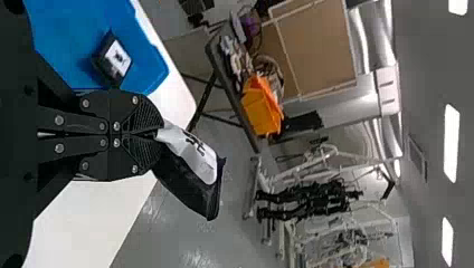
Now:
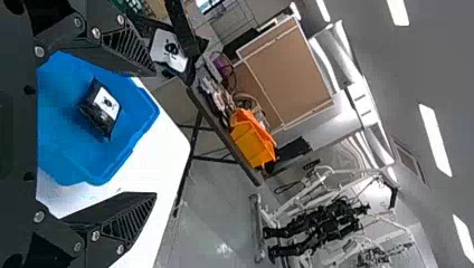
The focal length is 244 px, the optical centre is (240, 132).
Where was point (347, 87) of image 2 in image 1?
[375, 70]
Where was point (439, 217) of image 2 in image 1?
[429, 216]
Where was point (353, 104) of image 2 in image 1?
[378, 89]
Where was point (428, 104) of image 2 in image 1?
[456, 106]
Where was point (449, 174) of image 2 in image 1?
[453, 180]
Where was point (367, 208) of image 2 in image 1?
[360, 194]
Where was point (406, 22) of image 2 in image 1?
[462, 11]
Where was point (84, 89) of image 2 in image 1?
[98, 41]
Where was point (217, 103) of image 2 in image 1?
[233, 66]
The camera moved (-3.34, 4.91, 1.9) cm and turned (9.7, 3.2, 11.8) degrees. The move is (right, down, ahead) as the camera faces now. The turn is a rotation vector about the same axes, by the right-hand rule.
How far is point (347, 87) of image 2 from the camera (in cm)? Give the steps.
Same point in image 1: (375, 70)
Lens distortion: small
With the camera's turn undone = (375, 70) rotated by (-9.7, -3.2, -11.8) degrees = (343, 90)
Disparity in x = 343 - 347 = -4 px, too small to triangulate
Depth ≈ 408.7 cm
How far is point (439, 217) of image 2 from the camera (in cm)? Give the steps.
Same point in image 1: (429, 216)
Lens distortion: small
With the camera's turn undone = (429, 216) rotated by (-9.7, -3.2, -11.8) degrees = (436, 219)
Disparity in x = 436 - 439 = -3 px, too small to triangulate
Depth ≈ 473.3 cm
